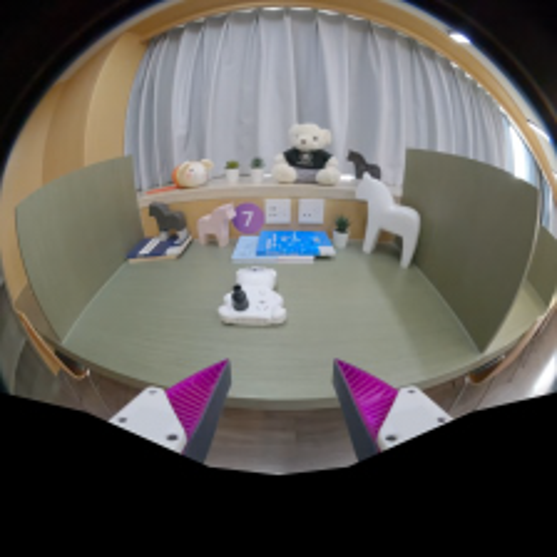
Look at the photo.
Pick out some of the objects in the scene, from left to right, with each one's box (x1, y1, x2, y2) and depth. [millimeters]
dark blue book: [127, 236, 191, 264]; 666 mm
black horse figurine: [149, 201, 189, 244]; 678 mm
orange and white plush toy: [172, 159, 214, 189]; 705 mm
pink horse figurine: [196, 204, 236, 246]; 685 mm
white bear-shaped object: [219, 266, 286, 326]; 423 mm
small potted plant: [226, 159, 239, 184]; 771 mm
small black figurine: [231, 283, 249, 311]; 400 mm
blue book: [231, 236, 313, 266]; 663 mm
purple round sign: [234, 204, 264, 234]; 748 mm
small potted plant: [251, 157, 264, 184]; 735 mm
blue book: [256, 231, 336, 256]; 693 mm
white wall socket: [266, 199, 291, 224]; 728 mm
white teddy bear: [271, 124, 341, 186]; 704 mm
white wall socket: [298, 199, 326, 224]; 726 mm
small potted plant: [333, 216, 351, 249]; 700 mm
black horse figurine: [348, 152, 380, 179]; 695 mm
white horse figurine: [356, 172, 420, 269]; 603 mm

